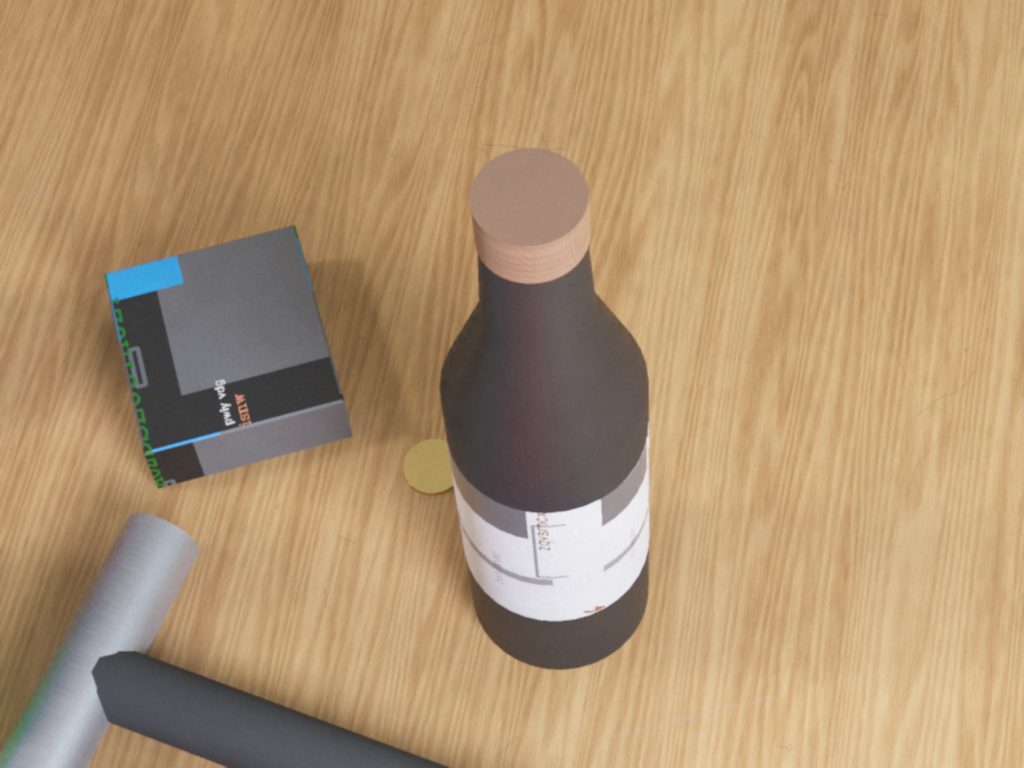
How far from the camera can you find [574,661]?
2.427ft

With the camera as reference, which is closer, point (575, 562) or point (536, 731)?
point (575, 562)

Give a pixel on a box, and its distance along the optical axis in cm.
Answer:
[226,357], 78.3 cm

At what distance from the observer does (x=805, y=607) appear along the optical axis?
2.467 feet

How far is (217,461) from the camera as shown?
2.566 feet

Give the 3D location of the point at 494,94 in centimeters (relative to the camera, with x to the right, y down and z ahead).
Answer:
(-0.7, -11.2, 86.8)

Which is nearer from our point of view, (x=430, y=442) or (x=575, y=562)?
(x=575, y=562)

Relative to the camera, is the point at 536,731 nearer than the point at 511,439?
No

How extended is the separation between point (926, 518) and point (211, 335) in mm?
256

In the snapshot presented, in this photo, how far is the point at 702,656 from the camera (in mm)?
745

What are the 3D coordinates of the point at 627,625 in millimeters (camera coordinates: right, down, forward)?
(38, 80, 738)

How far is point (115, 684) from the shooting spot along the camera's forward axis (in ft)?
2.375

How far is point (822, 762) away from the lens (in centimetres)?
72.4

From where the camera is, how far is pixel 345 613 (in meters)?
0.760

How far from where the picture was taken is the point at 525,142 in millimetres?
855

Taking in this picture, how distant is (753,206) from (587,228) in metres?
0.279

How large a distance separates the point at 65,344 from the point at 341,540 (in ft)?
0.438

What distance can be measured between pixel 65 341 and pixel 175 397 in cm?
6.8
